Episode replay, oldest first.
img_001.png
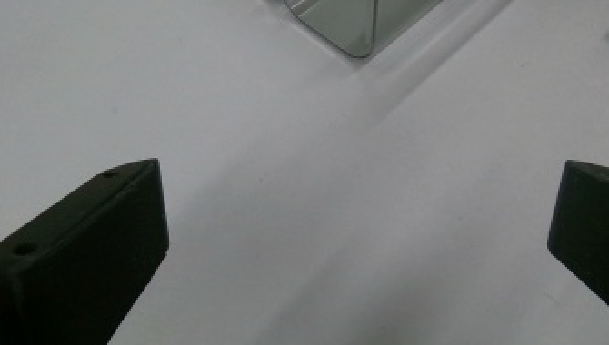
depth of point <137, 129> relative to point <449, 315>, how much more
Just about 0.048 m.

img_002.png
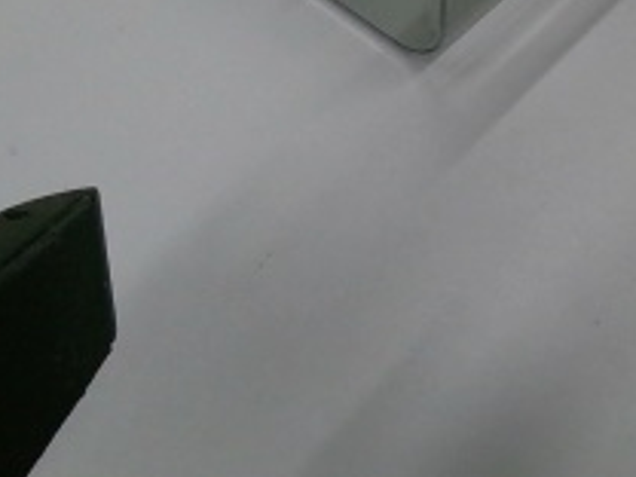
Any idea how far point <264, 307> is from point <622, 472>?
About 0.085 m, straight-line.

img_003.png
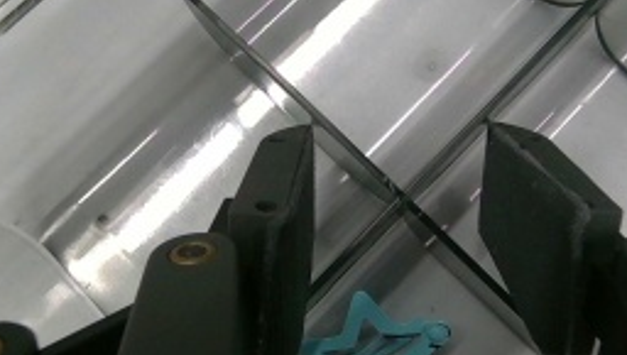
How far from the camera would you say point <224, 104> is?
I'd estimate 0.124 m.

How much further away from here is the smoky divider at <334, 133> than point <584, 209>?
0.046 m more distance.

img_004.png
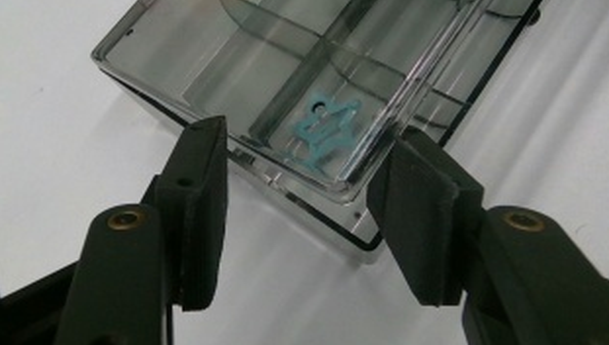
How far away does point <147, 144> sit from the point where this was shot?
Maybe 0.193 m.

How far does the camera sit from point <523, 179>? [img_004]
Roughly 0.161 m.

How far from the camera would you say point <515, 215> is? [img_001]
0.143 m.

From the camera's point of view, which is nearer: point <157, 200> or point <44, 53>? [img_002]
It looks like point <157, 200> is nearer.

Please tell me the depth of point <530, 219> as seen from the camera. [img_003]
Maybe 0.076 m.

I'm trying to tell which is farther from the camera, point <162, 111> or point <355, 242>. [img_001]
point <162, 111>

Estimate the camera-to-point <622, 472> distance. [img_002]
About 0.131 m.

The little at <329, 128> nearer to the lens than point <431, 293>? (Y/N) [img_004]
N

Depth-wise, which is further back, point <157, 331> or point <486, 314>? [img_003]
I think point <486, 314>.

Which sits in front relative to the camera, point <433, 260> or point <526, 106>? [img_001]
Point <433, 260>, it seems.

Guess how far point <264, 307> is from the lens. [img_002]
It's 0.158 m away.

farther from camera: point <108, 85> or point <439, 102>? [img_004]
Point <108, 85>, it's more distant.

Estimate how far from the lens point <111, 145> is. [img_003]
That's 0.126 m.

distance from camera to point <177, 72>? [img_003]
Its depth is about 0.127 m.

